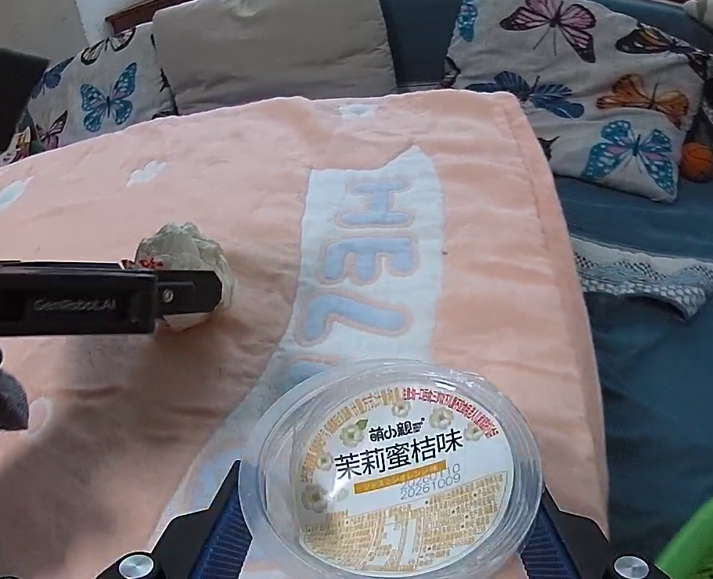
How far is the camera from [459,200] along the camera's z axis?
0.309m

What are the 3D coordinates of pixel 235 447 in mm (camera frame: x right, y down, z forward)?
(-52, 67, 195)

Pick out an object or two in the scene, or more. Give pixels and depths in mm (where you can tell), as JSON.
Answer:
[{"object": "wrapper", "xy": [179, 246], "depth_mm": 239}, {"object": "pink blanket", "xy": [253, 210], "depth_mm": 336}, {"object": "clear plastic cup", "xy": [390, 472]}]

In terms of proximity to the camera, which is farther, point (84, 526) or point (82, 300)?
point (84, 526)

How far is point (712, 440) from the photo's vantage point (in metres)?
0.434

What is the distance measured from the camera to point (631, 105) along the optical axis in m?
0.863

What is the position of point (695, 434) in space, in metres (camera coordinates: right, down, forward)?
(0.398, 0.160, 0.446)

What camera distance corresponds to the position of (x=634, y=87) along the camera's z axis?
0.861 meters

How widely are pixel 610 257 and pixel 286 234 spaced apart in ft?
1.965

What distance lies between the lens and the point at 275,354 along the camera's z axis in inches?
9.14

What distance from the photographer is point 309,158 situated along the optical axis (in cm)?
38.4

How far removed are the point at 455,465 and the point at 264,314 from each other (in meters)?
0.169

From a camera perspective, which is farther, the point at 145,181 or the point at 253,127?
the point at 253,127

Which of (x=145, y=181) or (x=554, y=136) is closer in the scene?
(x=145, y=181)

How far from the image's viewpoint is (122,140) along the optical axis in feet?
1.702

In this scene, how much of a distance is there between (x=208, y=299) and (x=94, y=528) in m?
0.117

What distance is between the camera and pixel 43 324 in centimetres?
13.2

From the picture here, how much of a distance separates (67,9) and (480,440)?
1862mm
